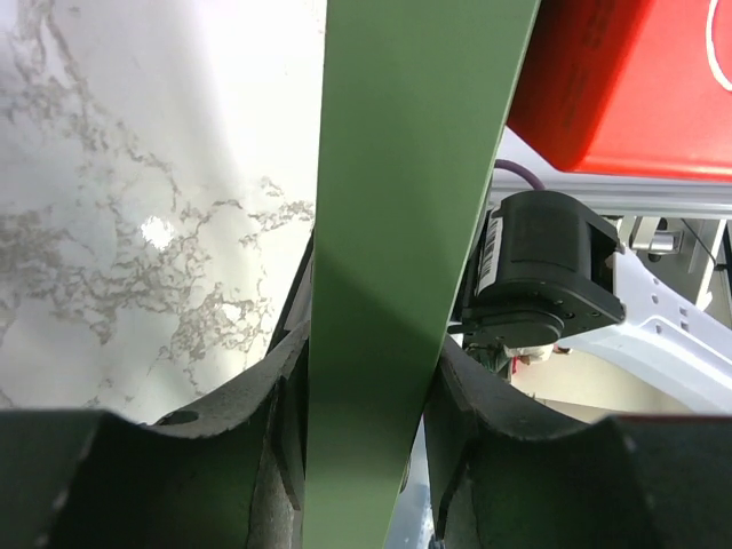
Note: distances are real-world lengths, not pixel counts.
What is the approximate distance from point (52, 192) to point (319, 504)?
11.5cm

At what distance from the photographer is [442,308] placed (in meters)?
0.09

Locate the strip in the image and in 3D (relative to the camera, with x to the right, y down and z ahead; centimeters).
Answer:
[400, 229], at (0.5, -0.8, 7.8)

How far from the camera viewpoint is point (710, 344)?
0.29 m

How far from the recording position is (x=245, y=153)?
0.587ft

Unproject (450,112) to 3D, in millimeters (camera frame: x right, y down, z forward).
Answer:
(12, -24, 67)

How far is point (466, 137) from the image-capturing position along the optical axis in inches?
2.70

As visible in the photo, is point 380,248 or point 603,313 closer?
point 380,248

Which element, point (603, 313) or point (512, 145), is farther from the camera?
point (512, 145)

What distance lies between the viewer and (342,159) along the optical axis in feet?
0.23

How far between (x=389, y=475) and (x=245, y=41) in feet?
0.54

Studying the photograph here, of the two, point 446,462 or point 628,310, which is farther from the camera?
point 628,310

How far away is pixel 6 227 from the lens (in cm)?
9.9

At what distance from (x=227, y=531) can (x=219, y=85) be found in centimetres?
14.7

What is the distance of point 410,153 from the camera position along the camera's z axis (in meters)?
0.07

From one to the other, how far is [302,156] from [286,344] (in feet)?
0.42

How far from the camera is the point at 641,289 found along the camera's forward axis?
27.4 centimetres

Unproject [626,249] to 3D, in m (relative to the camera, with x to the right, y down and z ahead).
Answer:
(0.161, -0.017, 0.283)
